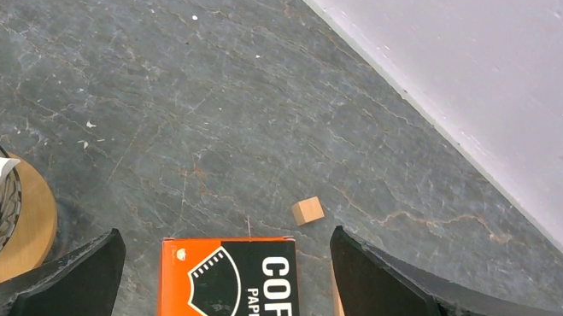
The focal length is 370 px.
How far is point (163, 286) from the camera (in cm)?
33.9
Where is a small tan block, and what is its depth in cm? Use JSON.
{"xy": [306, 208], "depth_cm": 41.9}
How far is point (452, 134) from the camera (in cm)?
51.6
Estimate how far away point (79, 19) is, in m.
0.46
